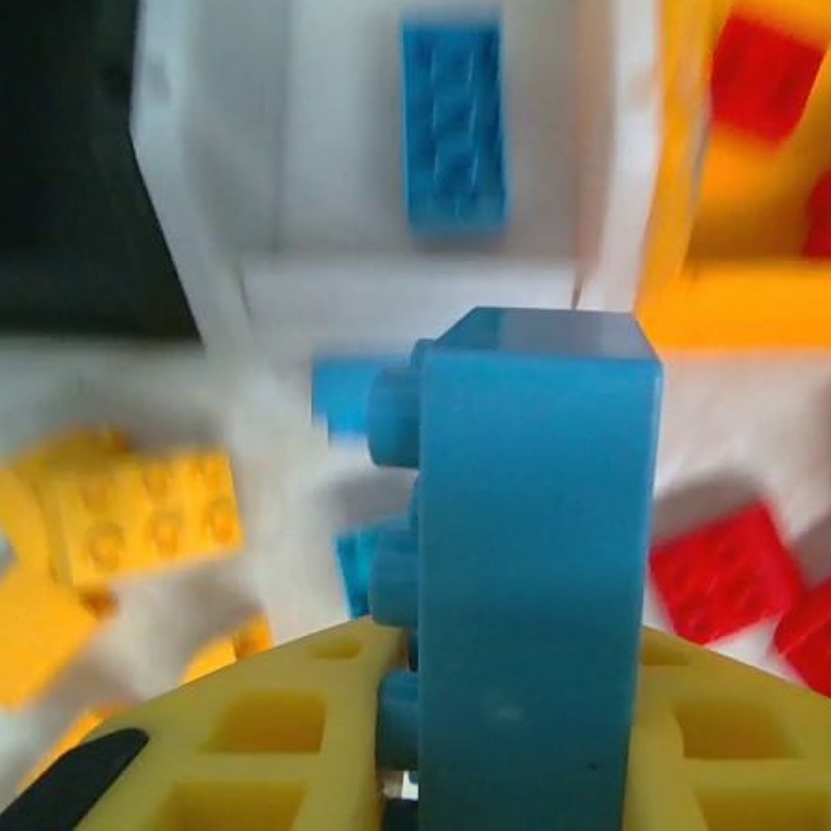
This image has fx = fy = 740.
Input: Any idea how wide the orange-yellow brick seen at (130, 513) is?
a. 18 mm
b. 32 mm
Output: b.
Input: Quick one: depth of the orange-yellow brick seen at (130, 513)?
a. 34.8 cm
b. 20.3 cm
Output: b.
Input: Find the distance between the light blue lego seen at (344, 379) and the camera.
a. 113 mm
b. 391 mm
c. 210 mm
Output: c.
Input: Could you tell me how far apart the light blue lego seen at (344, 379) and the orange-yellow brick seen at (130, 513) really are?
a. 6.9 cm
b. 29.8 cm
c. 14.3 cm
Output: a.
